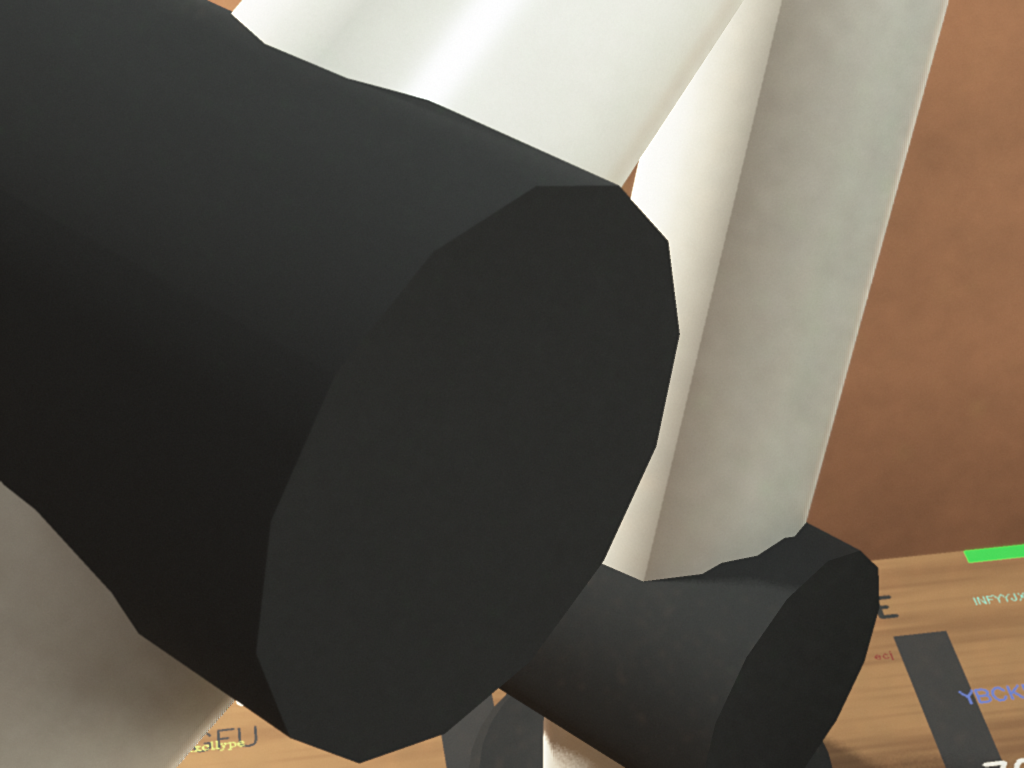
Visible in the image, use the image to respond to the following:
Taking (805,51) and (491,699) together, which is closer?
(805,51)

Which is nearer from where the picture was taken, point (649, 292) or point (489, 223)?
point (489, 223)

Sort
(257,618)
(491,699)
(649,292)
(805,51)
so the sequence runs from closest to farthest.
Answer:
1. (257,618)
2. (649,292)
3. (805,51)
4. (491,699)

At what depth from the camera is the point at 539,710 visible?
2.203 feet

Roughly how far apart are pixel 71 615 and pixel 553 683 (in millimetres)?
348

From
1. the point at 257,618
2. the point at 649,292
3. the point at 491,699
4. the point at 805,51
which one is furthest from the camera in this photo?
the point at 491,699

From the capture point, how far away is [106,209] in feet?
0.998

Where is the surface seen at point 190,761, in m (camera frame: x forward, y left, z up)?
(0.775, 0.118, -0.138)

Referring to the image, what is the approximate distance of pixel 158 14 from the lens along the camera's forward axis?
33.5 cm

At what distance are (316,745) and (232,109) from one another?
0.311 ft

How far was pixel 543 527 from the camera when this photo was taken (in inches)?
13.33

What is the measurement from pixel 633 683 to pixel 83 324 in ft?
1.172

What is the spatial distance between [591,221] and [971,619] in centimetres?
55.8

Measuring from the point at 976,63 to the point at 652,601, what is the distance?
1.739 feet

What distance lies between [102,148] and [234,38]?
3.4 cm

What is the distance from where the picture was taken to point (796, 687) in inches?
25.72

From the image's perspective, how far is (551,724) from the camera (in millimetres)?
696

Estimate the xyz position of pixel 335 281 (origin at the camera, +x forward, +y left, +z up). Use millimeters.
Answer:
(285, 24, 14)

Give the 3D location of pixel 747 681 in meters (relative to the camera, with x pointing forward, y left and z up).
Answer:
(0.620, -0.069, -0.087)

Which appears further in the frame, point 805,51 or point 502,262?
point 805,51

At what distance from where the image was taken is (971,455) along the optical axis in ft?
4.056

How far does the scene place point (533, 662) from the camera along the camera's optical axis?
0.655 meters

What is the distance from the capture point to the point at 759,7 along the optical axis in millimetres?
559
